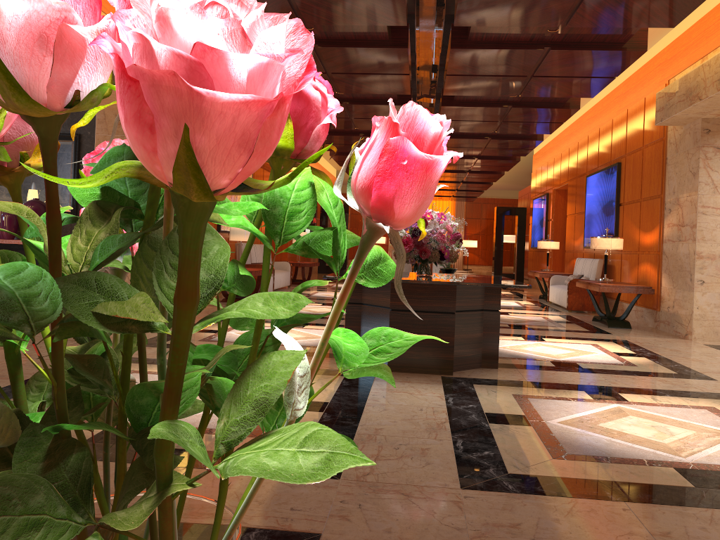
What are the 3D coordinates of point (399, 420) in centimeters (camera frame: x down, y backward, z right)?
(101, -356, 23)

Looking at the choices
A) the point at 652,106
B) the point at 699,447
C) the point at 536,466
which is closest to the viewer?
the point at 536,466

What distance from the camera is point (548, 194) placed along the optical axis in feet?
53.6

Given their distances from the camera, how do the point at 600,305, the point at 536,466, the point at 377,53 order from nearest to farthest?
the point at 536,466, the point at 377,53, the point at 600,305

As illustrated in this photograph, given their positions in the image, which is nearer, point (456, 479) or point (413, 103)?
point (413, 103)

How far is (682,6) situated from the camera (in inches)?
222

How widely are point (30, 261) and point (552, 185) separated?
16468mm

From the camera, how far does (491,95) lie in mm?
9139

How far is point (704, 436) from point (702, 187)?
199 inches

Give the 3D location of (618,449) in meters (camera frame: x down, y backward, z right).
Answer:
(1.05, -3.20, 1.33)

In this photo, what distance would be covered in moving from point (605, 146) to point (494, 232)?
960cm

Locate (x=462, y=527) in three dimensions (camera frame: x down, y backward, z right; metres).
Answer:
(1.01, -2.22, 0.37)

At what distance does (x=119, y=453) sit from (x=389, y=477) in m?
2.54

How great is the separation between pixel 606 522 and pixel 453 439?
3.40 feet

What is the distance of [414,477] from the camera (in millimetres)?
2688

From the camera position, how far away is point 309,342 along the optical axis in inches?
248

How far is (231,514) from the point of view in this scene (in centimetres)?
38

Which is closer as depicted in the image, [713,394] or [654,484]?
[654,484]

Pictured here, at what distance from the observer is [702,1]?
18.1 feet

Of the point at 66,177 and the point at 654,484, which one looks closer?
the point at 654,484

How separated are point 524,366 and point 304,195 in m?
5.36

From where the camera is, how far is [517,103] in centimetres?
987

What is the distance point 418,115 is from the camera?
282mm
